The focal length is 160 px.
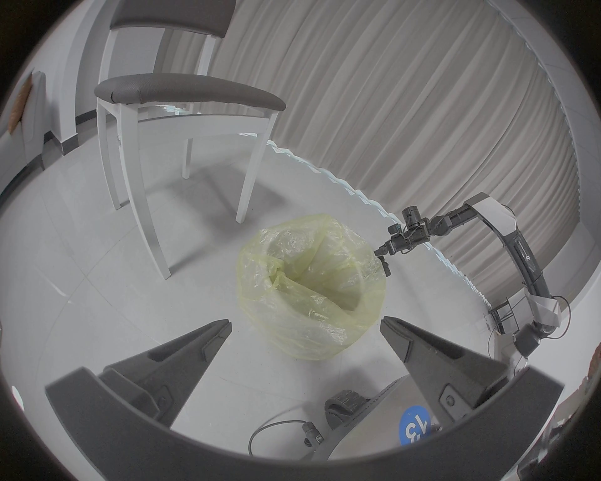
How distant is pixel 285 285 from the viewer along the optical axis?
0.239 meters

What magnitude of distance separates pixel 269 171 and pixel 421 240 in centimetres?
92.0

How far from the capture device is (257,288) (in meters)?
0.232

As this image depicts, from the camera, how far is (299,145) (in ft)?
4.207

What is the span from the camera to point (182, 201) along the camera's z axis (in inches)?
21.81

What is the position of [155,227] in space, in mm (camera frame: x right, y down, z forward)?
(-493, -47, 435)

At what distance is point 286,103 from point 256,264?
4.728 ft

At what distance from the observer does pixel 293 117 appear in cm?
112.9

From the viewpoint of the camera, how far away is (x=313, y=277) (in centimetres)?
42.5

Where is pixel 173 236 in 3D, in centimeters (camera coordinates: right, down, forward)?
(-42.2, -1.8, 45.3)

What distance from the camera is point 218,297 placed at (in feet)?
1.357

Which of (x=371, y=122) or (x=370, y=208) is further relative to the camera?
(x=370, y=208)

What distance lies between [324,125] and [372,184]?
2.174 ft

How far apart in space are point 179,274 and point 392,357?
81.2 cm

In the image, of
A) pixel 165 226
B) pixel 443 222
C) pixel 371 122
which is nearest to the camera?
pixel 443 222

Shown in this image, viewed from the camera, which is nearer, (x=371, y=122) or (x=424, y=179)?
(x=371, y=122)

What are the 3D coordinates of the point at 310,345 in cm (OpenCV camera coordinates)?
(1.4, 16.5, 23.3)

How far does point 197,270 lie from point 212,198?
1.146ft

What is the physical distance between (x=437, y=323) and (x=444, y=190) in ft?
3.879

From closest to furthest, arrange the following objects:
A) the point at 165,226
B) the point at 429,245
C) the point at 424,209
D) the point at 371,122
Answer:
the point at 165,226
the point at 371,122
the point at 424,209
the point at 429,245

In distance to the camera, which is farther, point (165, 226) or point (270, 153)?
point (270, 153)

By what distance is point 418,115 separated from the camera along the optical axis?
89.5 cm

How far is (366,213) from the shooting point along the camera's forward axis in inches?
49.86
